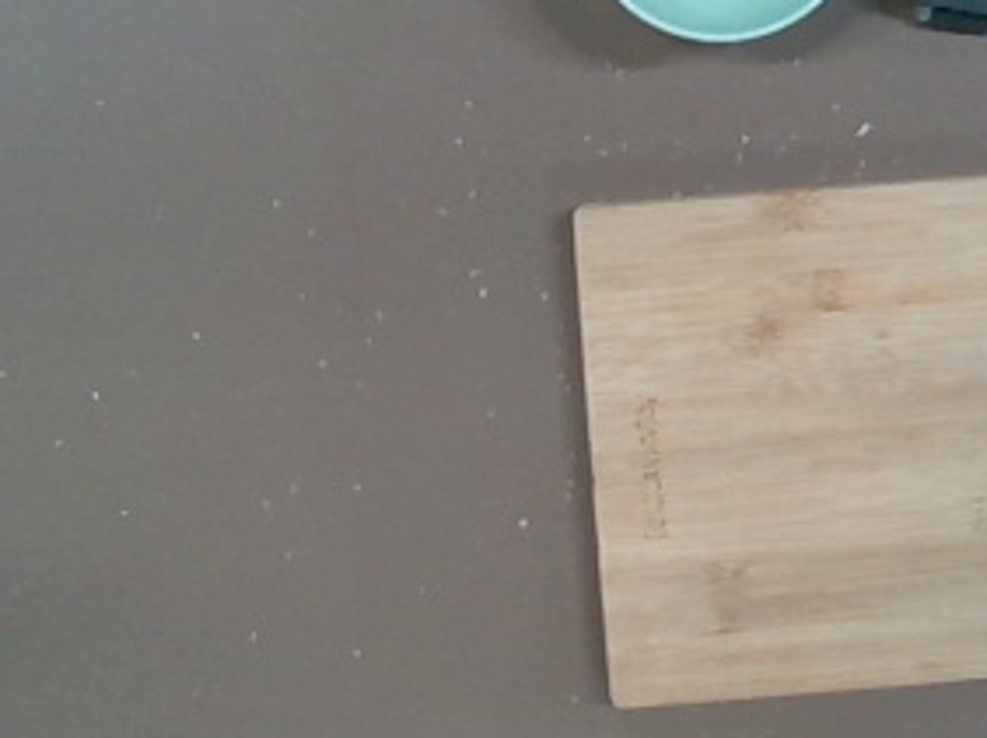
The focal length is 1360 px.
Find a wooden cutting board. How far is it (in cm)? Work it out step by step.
Location: (866, 438)
Edge pixels: (938, 179), (974, 678)
Span in the image = sqrt((974 - 938)^2 + (678 - 179)^2) = 500 px
Actual span ≈ 23.8 cm
Depth = focal length * actual span / span in the image = 1360 * 23.8 / 500 = 64.7 cm
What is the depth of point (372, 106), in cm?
59.6
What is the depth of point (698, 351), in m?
0.61
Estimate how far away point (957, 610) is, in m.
0.64
